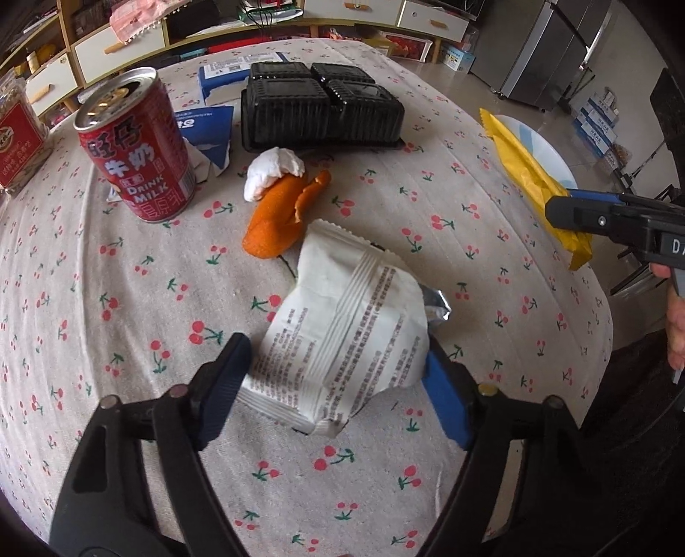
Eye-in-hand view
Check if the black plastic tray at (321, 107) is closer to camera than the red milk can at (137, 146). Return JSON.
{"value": false}
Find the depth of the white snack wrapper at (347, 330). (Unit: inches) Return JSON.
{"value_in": 4.0}
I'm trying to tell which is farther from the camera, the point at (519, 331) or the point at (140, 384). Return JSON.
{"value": "point at (519, 331)"}
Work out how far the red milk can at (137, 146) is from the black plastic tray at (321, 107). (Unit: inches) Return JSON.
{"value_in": 4.1}
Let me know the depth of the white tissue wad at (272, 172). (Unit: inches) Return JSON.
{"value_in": 5.1}
